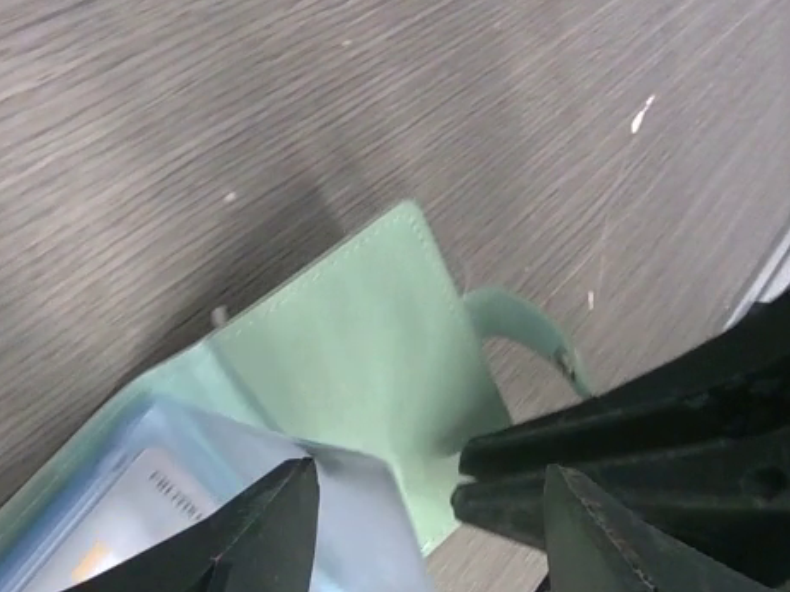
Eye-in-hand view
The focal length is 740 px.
| the pale card at [135, 507] depth (from camera) (millimetres) | 162 |
| left/right shift for the pale card at [135, 507] (millimetres; count right as positive) | -64 |
